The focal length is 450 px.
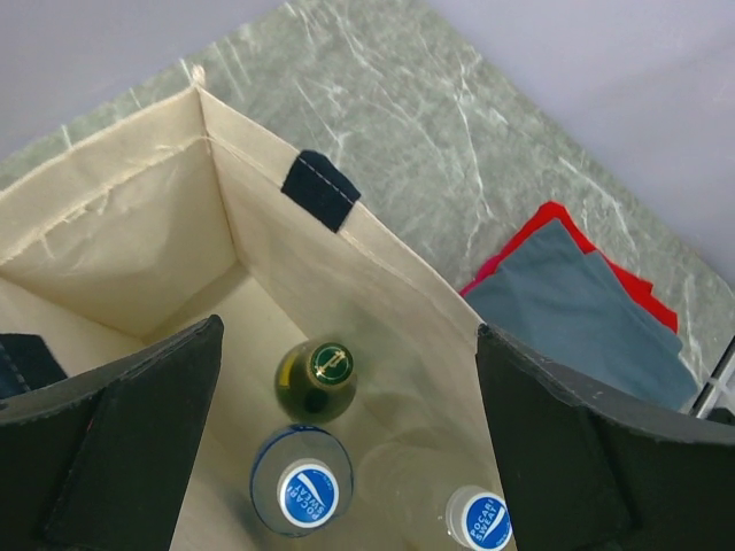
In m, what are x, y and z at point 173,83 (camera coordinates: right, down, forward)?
(-0.220, -0.223, 0.510)

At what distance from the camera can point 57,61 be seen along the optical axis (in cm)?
41.7

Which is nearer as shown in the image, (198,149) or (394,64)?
(198,149)

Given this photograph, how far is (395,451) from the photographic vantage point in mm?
419

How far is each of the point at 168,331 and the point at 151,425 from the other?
35.1cm

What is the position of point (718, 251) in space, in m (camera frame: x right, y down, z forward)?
(0.459, -0.034, 0.579)

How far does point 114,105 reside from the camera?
48.8 centimetres

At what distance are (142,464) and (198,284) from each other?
0.30m

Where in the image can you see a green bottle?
[316,385]

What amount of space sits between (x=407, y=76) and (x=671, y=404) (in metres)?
0.48

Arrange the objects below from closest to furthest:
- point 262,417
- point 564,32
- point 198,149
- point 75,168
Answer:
point 75,168 < point 198,149 < point 262,417 < point 564,32

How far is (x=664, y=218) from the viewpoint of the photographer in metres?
0.60

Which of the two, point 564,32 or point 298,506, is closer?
point 298,506

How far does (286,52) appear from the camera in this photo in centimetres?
55.3

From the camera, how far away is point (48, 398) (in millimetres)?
82

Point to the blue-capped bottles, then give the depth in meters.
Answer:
(304, 494), 0.219 meters

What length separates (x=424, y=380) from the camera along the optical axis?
0.32 meters

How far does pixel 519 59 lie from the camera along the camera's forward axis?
0.61 metres

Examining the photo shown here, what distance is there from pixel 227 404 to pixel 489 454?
24.9 centimetres

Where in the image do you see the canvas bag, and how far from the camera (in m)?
(385,281), 0.249 m
